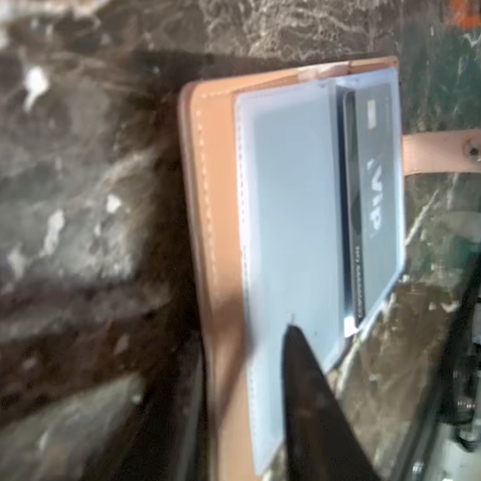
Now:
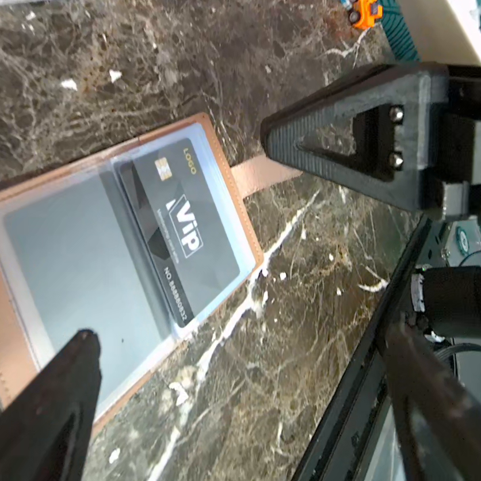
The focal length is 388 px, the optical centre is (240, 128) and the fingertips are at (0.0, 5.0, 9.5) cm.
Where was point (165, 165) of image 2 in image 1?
[373, 111]
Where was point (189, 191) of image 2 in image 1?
[382, 153]
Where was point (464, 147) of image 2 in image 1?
out of view
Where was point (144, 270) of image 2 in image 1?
[341, 242]
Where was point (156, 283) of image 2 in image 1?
[347, 264]
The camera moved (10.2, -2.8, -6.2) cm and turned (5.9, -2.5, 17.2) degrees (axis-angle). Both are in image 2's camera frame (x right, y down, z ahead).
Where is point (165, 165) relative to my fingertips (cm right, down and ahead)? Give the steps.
Same point in image 1: (373, 111)
Lens distortion: small
Corrected for the turn = (373, 111) rotated by (-5.9, 2.5, -17.2) degrees = (386, 109)
Disparity in x = 386 - 165 = 221 px
Pixels from centre = 386 - 240 = 146 px
Depth = (focal length * move right - pixels from centre * move ahead) / disparity = (388 * 10.2 - 146 * (-6.2)) / 221 = (3957.6 - (-905.2)) / 221 = 4862.8 / 221 = 22.0 cm
Right of the camera = (x - centre x) * depth / focal length = (165 - 240) * 22.0 / 388 = -4.3 cm
Down from the camera = (y - centre y) * depth / focal length = (165 - 128) * 22.0 / 388 = 2.1 cm
From the fingertips = (right, down, depth) - fingertips = (-4.3, 2.1, 22.0) - (0.0, 5.0, 9.5) = (-4.3, -2.9, 12.5) cm
Would the fingertips close on that exact spot? no
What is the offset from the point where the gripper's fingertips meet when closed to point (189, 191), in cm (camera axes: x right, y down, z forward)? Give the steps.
Same point in image 1: (382, 153)
Lens distortion: small
Corrected for the turn = (382, 153) rotated by (-5.9, 2.5, -17.2) degrees = (409, 147)
Disparity in x = 409 - 189 = 220 px
Pixels from centre = 409 - 240 = 169 px
Depth = (focal length * move right - pixels from centre * move ahead) / disparity = (388 * 10.2 - 169 * (-6.2)) / 220 = (3957.6 - (-1047.8)) / 220 = 5005.4 / 220 = 22.8 cm
Right of the camera: about -3.0 cm
Down from the camera: about 3.5 cm
From the fingertips = (right, down, depth) - fingertips = (-3.0, 3.5, 22.8) - (0.0, 5.0, 9.5) = (-3.0, -1.5, 13.3) cm
Would the fingertips close on that exact spot? no
